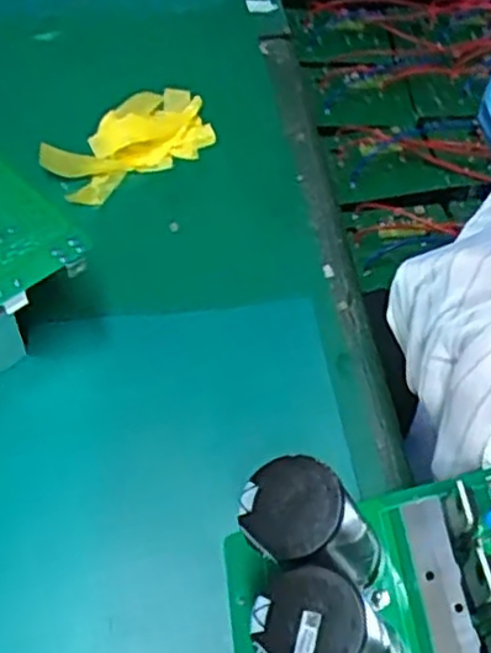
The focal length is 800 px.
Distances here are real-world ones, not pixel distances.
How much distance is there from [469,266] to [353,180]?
593 mm

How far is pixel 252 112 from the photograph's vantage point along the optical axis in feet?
1.53

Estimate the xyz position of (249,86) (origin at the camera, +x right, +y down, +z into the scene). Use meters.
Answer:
(0.003, -0.143, 0.479)

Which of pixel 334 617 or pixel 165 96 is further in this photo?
pixel 165 96

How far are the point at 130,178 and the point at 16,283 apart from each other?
0.13 meters

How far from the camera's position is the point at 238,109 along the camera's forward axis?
0.47 m

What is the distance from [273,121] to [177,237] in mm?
107

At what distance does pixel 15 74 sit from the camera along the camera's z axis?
1.671 feet

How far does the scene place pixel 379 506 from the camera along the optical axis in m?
0.29

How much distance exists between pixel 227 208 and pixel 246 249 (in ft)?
0.10

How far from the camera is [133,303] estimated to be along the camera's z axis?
1.236 feet

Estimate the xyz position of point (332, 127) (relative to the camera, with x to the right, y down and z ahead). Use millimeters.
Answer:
(102, -234, 943)

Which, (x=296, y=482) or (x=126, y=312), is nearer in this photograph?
(x=296, y=482)

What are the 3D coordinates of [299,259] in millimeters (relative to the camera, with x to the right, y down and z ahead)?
(27, -34, 400)

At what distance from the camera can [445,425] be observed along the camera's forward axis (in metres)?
0.29

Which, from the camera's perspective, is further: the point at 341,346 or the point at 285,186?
the point at 285,186

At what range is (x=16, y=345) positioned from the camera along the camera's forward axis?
350 mm

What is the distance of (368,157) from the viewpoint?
0.89 meters

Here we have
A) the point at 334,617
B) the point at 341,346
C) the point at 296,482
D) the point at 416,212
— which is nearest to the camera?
the point at 334,617

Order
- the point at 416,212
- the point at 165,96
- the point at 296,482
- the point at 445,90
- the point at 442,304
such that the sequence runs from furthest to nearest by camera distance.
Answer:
the point at 445,90 > the point at 416,212 > the point at 165,96 > the point at 442,304 > the point at 296,482

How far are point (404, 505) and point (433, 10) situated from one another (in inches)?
36.33

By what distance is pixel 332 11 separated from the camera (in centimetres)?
104.3

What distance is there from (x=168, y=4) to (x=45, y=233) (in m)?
0.26
